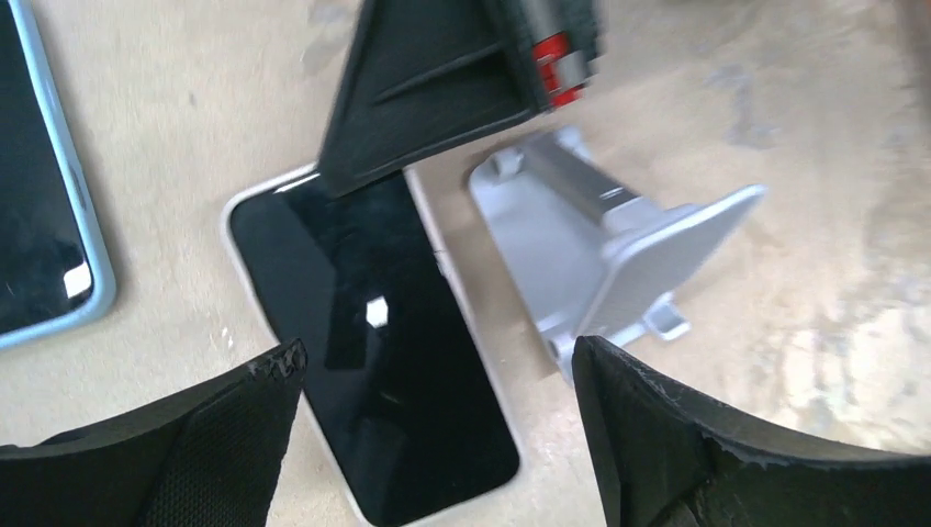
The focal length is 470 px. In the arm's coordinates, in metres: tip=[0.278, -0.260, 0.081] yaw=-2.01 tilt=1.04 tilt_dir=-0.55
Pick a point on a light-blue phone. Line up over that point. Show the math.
Light-blue phone: at (56, 271)
Where the gripper would land: (432, 351)
Offset right in the image: about -0.147 m
Offset up in the image: about 0.030 m
Image right, in the arm's axes = (cos(yaw), sin(yaw)) = (cos(-2.01), sin(-2.01)) = (-0.425, -0.905)
Image up, in the arm's axes = (-sin(yaw), cos(yaw)) = (0.905, -0.425)
Move = offset right * image right + offset up * image up = -0.147 * (-0.425, -0.905) + 0.030 * (0.905, -0.425) = (0.090, 0.120) m
New position = tip + move = (0.278, -0.260) + (0.090, 0.120) = (0.368, -0.140) m
Length of the move = sqrt(0.090^2 + 0.120^2) = 0.150 m
Already lined up (within 0.02 m)? 0.150 >= 0.02, so no
